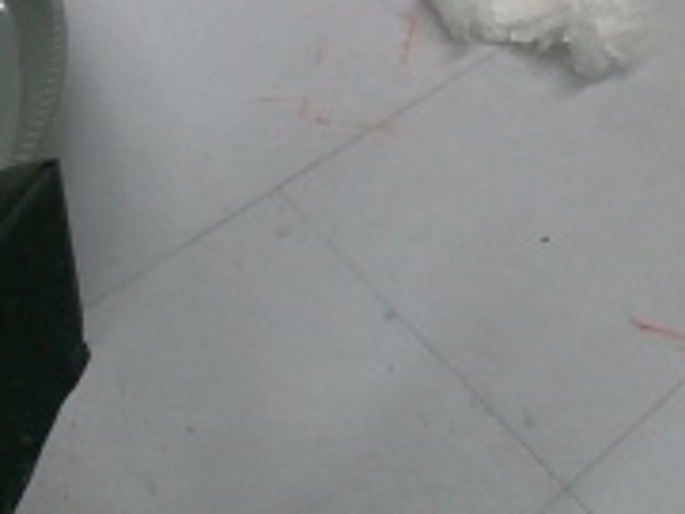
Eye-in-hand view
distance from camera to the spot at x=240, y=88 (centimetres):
21.4
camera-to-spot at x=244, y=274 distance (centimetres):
18.3
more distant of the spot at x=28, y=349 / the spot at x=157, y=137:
spot at x=157, y=137
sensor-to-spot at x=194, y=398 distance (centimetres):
16.6
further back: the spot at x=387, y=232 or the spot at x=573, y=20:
spot at x=573, y=20
